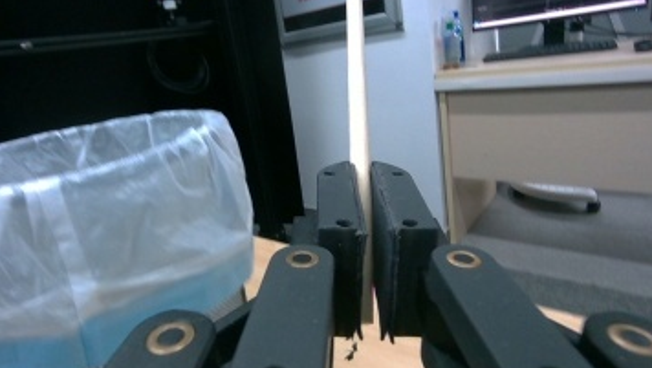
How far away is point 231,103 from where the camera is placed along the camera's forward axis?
165.8 cm

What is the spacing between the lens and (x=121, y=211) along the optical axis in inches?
8.36

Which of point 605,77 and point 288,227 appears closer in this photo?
point 605,77

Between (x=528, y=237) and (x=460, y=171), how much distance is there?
0.423 metres

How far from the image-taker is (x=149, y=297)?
22.1 centimetres

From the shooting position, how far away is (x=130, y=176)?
218 millimetres

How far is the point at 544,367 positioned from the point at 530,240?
1.789 m

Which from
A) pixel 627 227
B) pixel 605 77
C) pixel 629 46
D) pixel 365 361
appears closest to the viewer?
pixel 365 361

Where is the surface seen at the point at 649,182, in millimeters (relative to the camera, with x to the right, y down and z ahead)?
(977, -6, 1193)

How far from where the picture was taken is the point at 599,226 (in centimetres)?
163.6

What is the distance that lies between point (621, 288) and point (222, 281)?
1.477m

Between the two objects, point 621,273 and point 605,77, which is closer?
point 605,77

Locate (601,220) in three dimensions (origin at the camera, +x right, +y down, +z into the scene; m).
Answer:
(1.163, 0.154, 1.672)

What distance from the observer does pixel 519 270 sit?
1465 millimetres

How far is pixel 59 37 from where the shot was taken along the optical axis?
1.171 m

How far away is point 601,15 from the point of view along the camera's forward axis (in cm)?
144.3

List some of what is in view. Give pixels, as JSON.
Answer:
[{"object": "chopstick", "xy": [358, 61]}]

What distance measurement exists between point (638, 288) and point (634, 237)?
343mm
